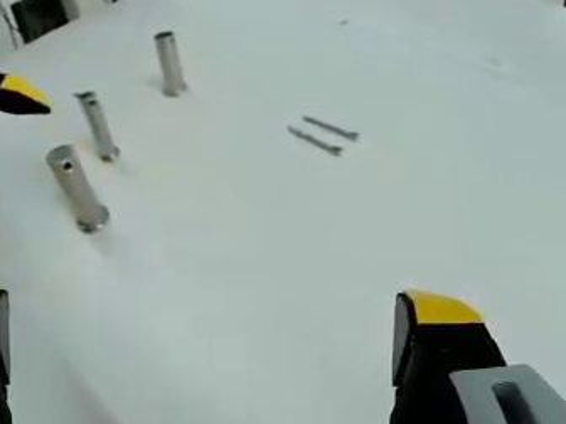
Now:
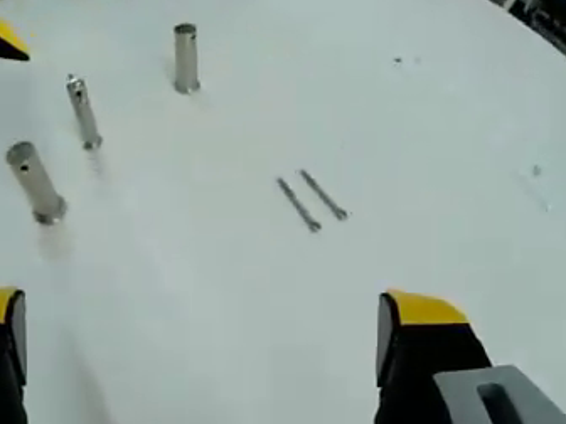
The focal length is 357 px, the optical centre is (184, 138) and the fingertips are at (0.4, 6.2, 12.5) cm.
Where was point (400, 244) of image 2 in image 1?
[410, 144]
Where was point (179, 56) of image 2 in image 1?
[163, 63]
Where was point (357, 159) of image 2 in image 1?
[345, 96]
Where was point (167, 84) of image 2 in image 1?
[158, 93]
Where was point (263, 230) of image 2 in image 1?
[294, 167]
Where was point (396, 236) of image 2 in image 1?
[404, 139]
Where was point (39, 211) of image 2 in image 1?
[83, 220]
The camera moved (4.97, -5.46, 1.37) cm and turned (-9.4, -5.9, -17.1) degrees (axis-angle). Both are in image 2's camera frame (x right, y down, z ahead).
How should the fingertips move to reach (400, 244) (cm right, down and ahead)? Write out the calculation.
In image 1: (410, 144)
Lens distortion: too large to triangulate
Depth: about 21.5 cm
Right of the camera: about 15.5 cm
Down from the camera: about 7.7 cm
From the fingertips = (right, down, depth) - fingertips = (15.5, 7.7, 21.5) - (0.4, 6.2, 12.5) = (15.1, 1.5, 9.0) cm
Between the fingers? no
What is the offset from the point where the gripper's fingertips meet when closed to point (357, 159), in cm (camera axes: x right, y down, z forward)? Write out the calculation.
In image 1: (345, 96)
Lens distortion: noticeable, but triangulation still works here
Corrected for the turn = (345, 96) rotated by (9.4, 5.9, 17.1) degrees = (410, 91)
Disparity in y = 91 - 159 = -68 px
Pixels from centre = 91 - 138 = -47 px
Depth = (focal length * move down - pixels from centre * move ahead) / disparity = (357 * (-5.46) - (-47) * 1.37) / (-68) = (-1949.22 - (-64.39)) / (-68) = -1884.83 / (-68) = 27.7 cm
Right of the camera: about 14.6 cm
Down from the camera: about 1.7 cm
From the fingertips = (right, down, depth) - fingertips = (14.6, 1.7, 27.7) - (0.4, 6.2, 12.5) = (14.2, -4.5, 15.2) cm
Between the fingers? no
